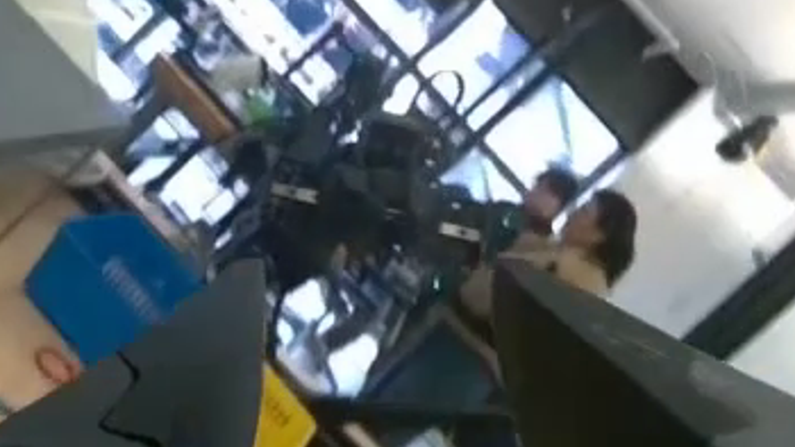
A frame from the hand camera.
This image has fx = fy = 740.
The distance between the lens and the blue basket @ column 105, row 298 is 504 millimeters.
The arm's lateral step to align the jaws with the blue basket is 159 millimeters to the left.
Looking through the wrist camera, the vertical separation between the gripper's forward line and the blue basket is 206 millimeters down.
